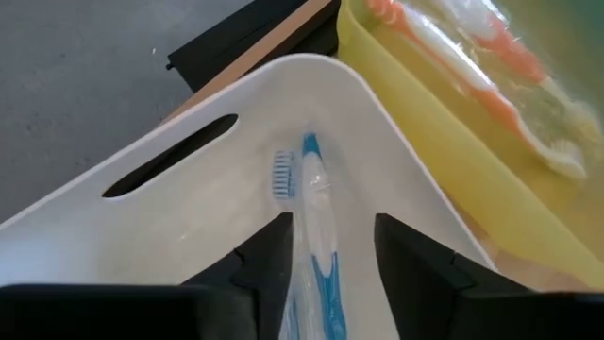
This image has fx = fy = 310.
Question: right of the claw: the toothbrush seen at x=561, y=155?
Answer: yep

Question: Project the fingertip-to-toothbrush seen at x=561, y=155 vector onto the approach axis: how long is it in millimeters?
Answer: 75

